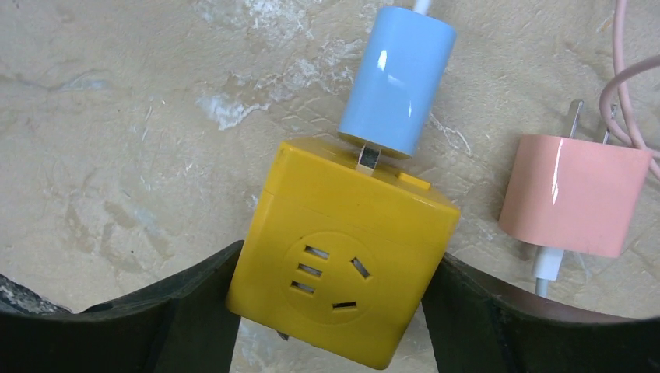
Estimate the true distance between point (535, 322) and point (156, 148). (Unit: mm) Format: JSON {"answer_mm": 167}
Need depth of point (323, 102) from the camera. (Unit: mm) Format: JSON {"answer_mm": 153}
Which lies at the greater depth: point (535, 322) or point (387, 247)? Format: JSON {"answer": "point (387, 247)"}
What is the depth value of point (634, 259) in mm? Format: JSON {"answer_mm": 153}
Point (103, 341) — depth in mm? Format: JSON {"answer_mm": 54}
Do you think point (156, 148) or point (495, 43) is closer to the camera? Format: JSON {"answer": "point (495, 43)"}
